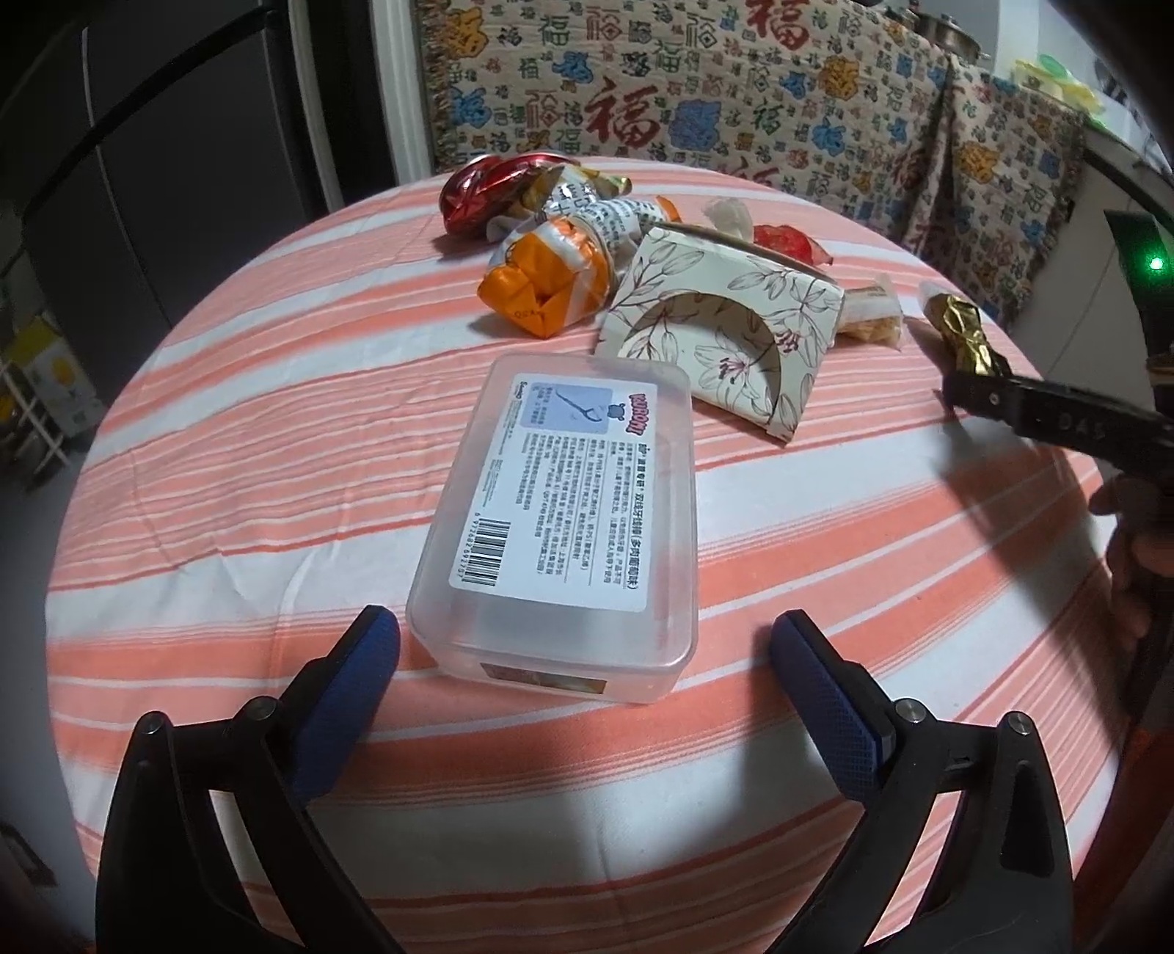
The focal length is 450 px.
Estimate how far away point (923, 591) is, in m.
0.111
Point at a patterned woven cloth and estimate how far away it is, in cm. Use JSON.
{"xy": [679, 100], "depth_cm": 49.2}
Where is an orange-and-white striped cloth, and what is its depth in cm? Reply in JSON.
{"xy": [258, 488], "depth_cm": 13.0}
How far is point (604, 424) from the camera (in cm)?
10.8
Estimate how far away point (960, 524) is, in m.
0.125
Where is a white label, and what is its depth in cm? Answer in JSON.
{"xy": [560, 514], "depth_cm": 9.4}
